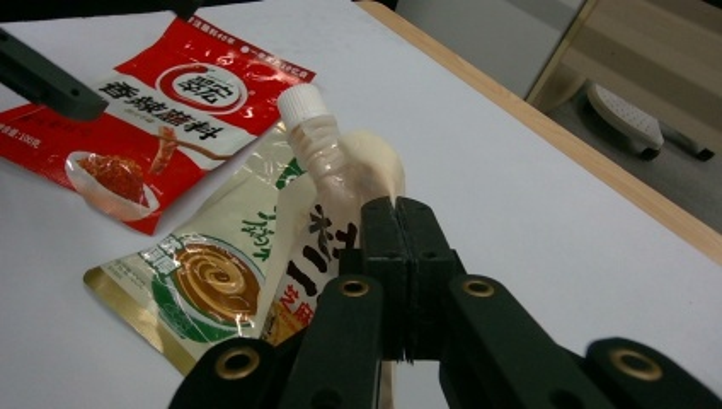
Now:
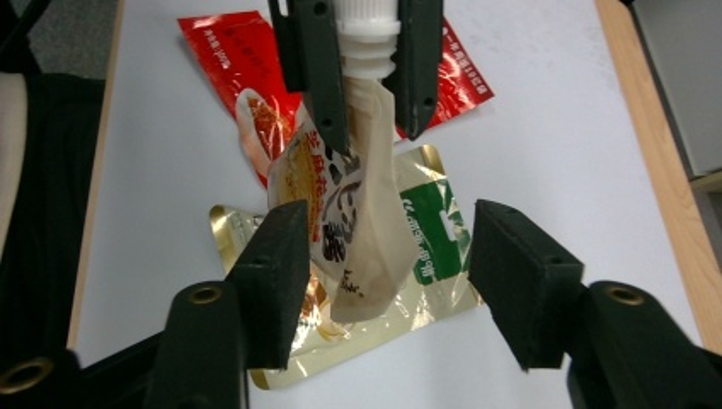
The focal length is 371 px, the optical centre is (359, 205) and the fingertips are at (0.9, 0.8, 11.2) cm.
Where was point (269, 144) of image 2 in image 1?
[123, 187]
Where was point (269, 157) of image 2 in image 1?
[136, 201]
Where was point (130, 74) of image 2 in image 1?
out of view
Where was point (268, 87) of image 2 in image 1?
[94, 143]
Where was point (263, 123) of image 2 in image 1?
[106, 174]
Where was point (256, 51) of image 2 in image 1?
[65, 121]
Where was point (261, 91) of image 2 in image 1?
[87, 148]
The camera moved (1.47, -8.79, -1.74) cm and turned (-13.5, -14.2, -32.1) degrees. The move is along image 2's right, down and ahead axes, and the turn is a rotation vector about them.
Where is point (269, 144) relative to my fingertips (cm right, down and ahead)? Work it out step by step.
In image 1: (123, 187)
Lens distortion: small
With the camera's turn undone = (123, 187) rotated by (13.5, 14.2, 32.1) degrees = (286, 11)
Disparity in y = 11 - 144 = -133 px
Pixels from centre = 11 - 205 = -194 px
Depth = (focal length * move down - pixels from centre * move ahead) / disparity = (371 * (-8.79) - (-194) * (-1.74)) / (-133) = (-3261.09 - 337.56) / (-133) = -3598.65 / (-133) = 27.1 cm
Right of the camera = (x - centre x) * depth / focal length = (269 - 359) * 27.1 / 371 = -6.6 cm
Down from the camera = (y - centre y) * depth / focal length = (144 - 205) * 27.1 / 371 = -4.5 cm
Offset = (right, down, depth) - fingertips = (-6.6, -4.5, 27.1) - (0.9, 0.8, 11.2) = (-7.5, -5.3, 15.9) cm
Between the fingers? no
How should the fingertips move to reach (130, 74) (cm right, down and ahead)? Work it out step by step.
In image 1: out of view, so can't triangulate
Depth by eye: about 27.4 cm
Right of the camera: about -17.1 cm
Down from the camera: about -9.8 cm
Offset = (right, down, depth) - fingertips = (-17.1, -9.8, 27.4) - (0.9, 0.8, 11.2) = (-18.0, -10.6, 16.2) cm
Between the fingers? no
